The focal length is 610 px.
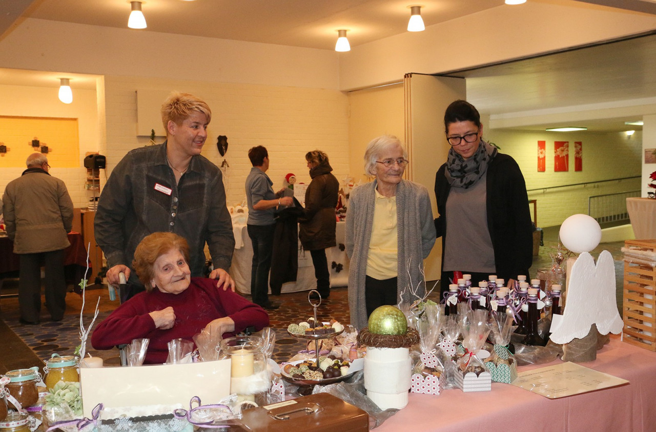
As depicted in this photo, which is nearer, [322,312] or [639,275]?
[639,275]

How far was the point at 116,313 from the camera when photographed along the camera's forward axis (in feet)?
7.50

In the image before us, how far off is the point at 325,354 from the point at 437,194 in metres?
1.34

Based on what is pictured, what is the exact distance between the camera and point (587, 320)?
6.88 ft

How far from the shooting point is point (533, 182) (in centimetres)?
1636

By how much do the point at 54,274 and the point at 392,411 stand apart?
5.35 m

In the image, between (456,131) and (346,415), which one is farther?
(456,131)

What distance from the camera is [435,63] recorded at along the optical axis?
7453 millimetres

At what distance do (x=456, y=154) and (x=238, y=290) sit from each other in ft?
15.0

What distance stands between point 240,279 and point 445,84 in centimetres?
353

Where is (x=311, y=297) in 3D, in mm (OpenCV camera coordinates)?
(-182, 919, 6828)

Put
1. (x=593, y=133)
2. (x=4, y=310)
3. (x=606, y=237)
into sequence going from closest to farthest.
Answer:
(x=4, y=310) → (x=606, y=237) → (x=593, y=133)

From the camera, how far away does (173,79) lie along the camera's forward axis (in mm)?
7781

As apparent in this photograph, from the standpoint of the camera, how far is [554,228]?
54.4 feet

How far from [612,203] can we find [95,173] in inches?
558

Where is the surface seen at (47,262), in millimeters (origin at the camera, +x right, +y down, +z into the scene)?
(-2828, 465, 6105)

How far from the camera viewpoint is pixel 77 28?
716 cm

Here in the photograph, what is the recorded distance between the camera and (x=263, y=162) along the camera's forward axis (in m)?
6.23

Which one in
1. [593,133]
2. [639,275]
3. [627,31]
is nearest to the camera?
[639,275]

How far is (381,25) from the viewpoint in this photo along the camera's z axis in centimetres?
738

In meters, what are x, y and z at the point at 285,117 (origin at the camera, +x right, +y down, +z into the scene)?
(-0.60, -1.40, 8.59)

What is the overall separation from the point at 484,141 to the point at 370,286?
93 centimetres
